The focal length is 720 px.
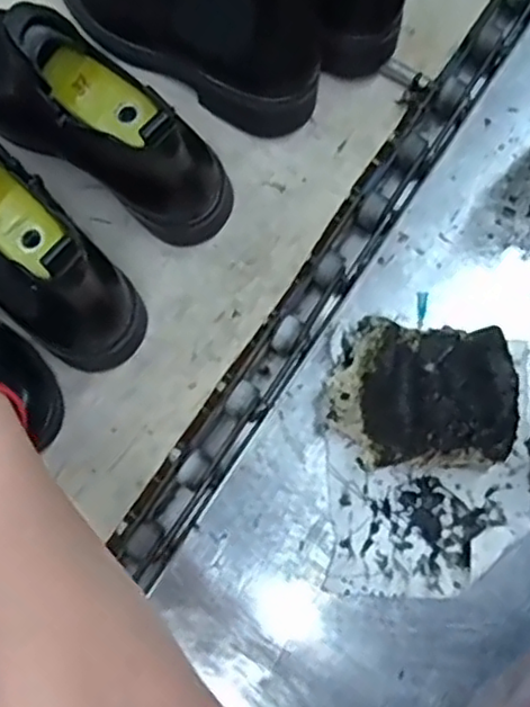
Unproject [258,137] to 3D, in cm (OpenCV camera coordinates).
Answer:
(-0.5, -16.4, 54.1)

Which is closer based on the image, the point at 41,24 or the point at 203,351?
the point at 41,24

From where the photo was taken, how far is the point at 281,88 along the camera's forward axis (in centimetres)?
50.3

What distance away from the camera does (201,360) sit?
0.507 metres

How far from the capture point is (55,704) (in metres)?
0.239

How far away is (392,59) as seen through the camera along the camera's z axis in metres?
0.562

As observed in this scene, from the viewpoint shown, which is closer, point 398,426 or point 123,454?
point 398,426

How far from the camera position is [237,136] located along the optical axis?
0.541 meters

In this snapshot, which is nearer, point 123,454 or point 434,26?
point 123,454

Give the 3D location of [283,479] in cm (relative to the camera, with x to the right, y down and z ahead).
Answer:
(1.1, 8.0, 45.9)

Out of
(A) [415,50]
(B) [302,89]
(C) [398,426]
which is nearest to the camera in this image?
(C) [398,426]

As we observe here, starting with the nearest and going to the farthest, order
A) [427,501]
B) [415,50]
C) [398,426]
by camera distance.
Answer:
[398,426], [427,501], [415,50]

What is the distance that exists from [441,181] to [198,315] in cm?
19.6

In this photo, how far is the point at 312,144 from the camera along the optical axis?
1.768ft

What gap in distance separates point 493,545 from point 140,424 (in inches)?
9.54

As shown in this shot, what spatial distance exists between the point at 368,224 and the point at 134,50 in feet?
0.726

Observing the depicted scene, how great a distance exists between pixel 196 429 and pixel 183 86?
26.0 centimetres

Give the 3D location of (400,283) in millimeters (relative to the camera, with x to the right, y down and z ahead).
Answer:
(91, -48, 485)

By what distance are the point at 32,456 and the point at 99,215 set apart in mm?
236

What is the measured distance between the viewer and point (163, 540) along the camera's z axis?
1.586 ft

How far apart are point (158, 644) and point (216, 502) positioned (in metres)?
0.175

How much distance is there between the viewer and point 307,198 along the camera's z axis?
0.535 metres

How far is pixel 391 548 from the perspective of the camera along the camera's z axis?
44.6cm
